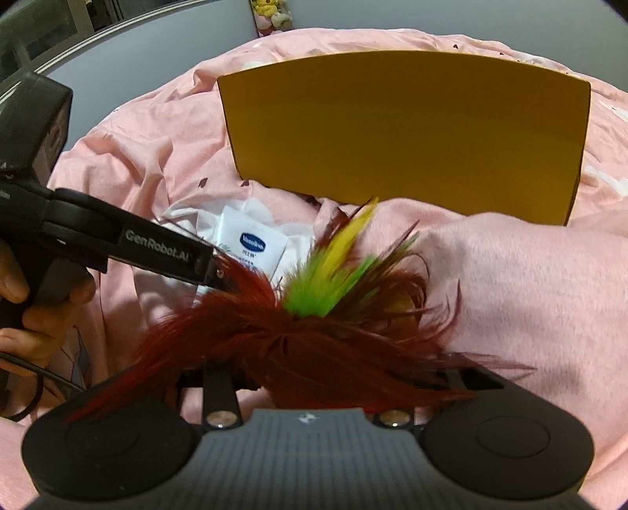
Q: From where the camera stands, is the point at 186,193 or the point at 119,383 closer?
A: point at 119,383
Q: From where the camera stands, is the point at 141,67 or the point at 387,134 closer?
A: point at 387,134
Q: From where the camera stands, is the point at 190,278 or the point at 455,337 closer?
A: point at 455,337
